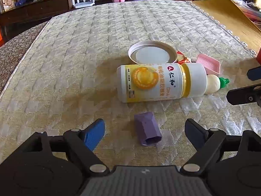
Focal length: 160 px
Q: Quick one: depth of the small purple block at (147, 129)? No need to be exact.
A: The depth is 6 in.
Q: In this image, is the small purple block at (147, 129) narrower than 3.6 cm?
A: yes
